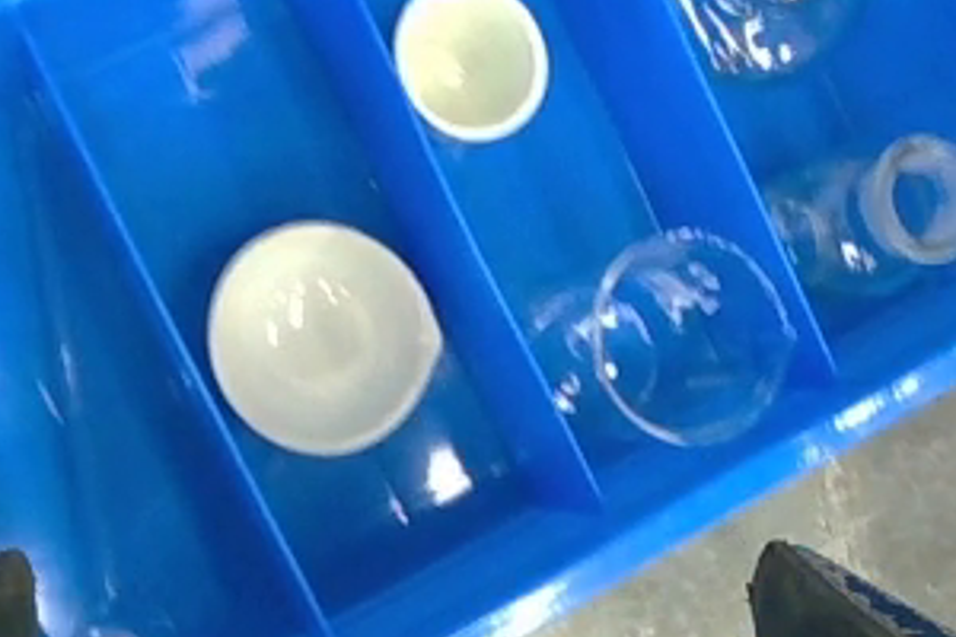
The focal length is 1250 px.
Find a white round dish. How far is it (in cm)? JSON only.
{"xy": [320, 329], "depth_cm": 35.9}
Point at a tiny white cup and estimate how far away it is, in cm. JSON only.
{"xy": [470, 42], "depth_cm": 36.3}
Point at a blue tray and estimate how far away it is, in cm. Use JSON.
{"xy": [167, 84], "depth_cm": 37.0}
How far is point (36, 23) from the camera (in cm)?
30.3
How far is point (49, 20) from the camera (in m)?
0.305
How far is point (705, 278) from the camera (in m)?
0.346
